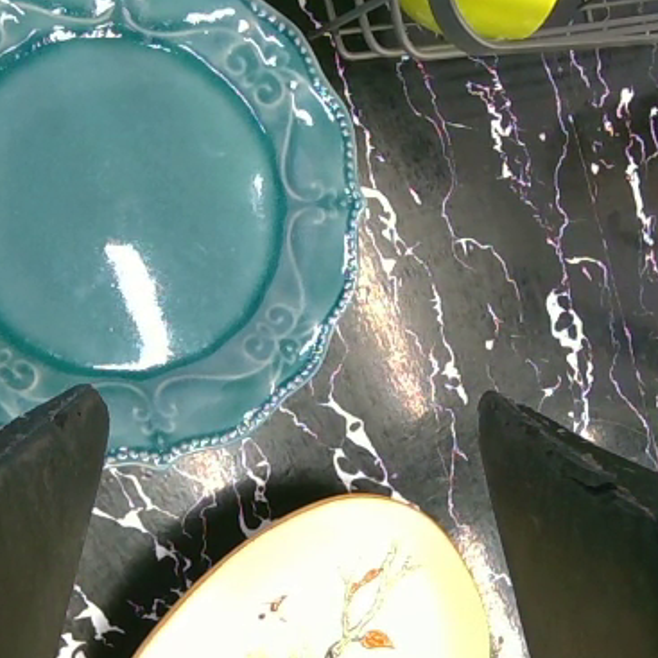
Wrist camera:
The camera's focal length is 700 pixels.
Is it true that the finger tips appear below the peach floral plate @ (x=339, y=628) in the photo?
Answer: No.
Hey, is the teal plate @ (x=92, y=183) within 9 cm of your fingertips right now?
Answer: no
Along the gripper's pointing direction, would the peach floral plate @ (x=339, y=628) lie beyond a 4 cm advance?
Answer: no
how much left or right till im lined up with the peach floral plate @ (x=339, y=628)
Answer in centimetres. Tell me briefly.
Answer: 1.9 cm to the right, approximately.
